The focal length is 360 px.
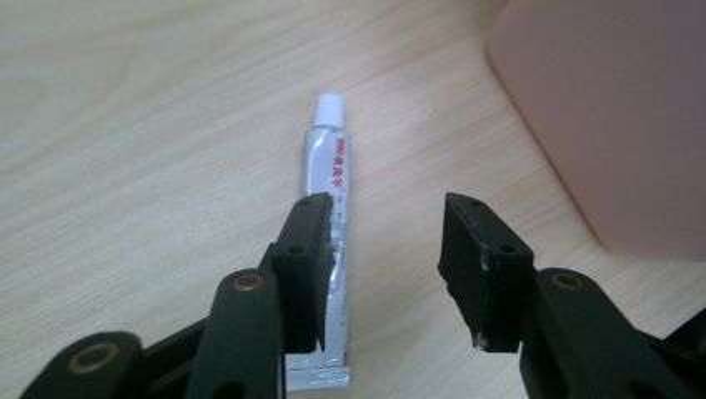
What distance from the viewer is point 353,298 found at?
169mm

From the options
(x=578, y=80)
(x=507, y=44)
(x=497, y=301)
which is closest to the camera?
(x=497, y=301)

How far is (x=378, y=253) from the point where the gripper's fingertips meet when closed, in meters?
0.063

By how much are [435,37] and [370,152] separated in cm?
7.6

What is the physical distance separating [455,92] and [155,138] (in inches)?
5.97

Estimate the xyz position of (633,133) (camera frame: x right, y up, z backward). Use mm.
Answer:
(112, 26, -143)

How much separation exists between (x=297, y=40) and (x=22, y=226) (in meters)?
0.149

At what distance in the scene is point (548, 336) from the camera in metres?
0.060

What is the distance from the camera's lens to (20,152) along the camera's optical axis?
0.516 ft

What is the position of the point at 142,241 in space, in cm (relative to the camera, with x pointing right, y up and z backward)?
(-9.3, -1.9, -15.9)

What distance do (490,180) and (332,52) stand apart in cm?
10.6

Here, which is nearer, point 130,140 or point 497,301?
point 497,301

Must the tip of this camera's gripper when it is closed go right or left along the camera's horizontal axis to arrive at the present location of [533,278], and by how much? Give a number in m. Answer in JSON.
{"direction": "right", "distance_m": 0.025}

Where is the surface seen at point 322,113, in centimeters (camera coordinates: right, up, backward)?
(-1.4, 4.0, -16.8)

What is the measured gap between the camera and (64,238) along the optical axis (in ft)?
0.507

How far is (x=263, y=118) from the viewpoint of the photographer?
17.6 cm

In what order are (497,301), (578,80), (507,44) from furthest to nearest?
(507,44) > (578,80) > (497,301)

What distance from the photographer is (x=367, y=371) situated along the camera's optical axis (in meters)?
0.165

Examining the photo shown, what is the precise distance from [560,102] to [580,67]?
2.0 cm

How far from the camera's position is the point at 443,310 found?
0.174 m

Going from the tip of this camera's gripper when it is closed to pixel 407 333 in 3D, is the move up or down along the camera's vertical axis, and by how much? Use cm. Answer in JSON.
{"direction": "down", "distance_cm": 5.6}

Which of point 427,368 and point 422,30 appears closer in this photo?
point 427,368

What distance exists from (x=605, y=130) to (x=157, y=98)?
0.663 ft

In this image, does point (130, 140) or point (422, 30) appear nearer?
point (130, 140)

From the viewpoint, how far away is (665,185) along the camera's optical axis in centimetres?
14.2

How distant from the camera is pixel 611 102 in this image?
146 millimetres

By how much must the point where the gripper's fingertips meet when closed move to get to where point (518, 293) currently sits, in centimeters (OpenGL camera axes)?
(2.4, -1.1, 4.1)
